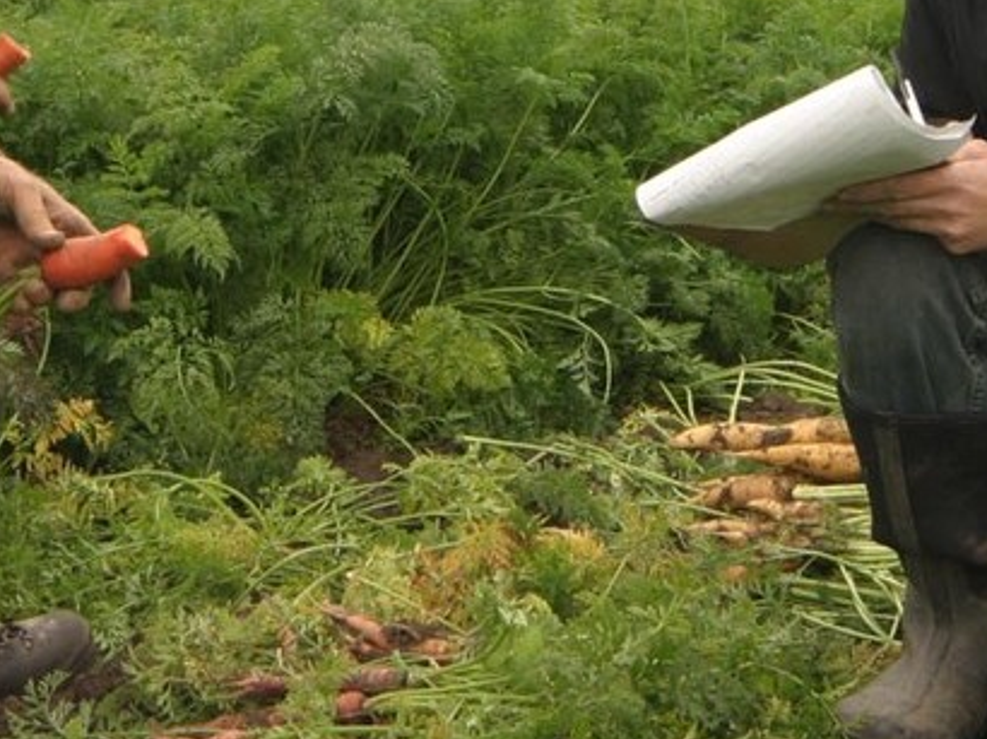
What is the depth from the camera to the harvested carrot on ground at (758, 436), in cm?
458.6
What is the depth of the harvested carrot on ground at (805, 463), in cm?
423.4
